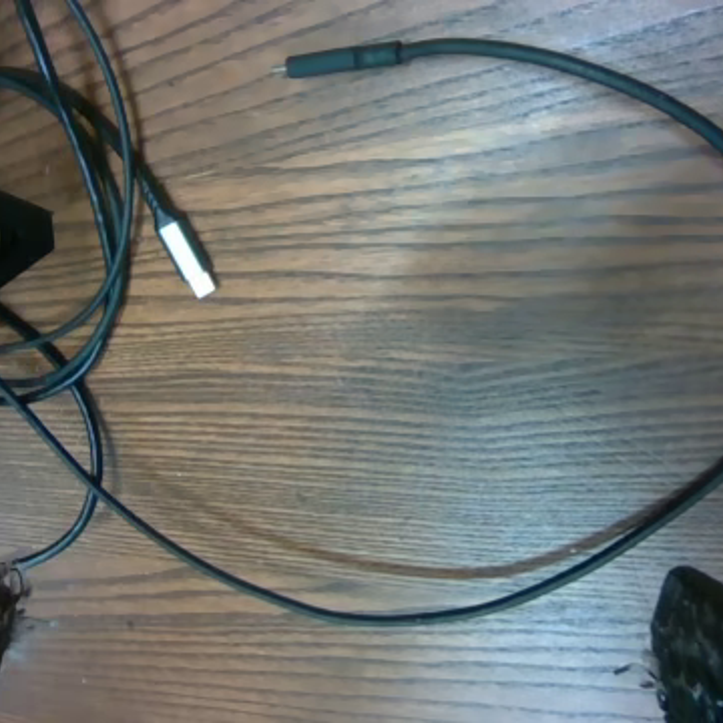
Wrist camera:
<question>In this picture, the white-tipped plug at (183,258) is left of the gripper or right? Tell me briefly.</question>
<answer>Left, I think.</answer>
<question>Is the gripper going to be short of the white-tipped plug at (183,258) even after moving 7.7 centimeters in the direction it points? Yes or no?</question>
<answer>Yes</answer>
